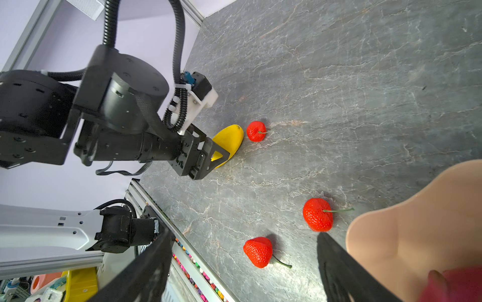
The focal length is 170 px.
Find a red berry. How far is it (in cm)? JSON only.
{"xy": [256, 127], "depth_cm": 32.4}
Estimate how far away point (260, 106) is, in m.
0.373
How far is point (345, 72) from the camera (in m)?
0.275
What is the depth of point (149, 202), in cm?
56.0
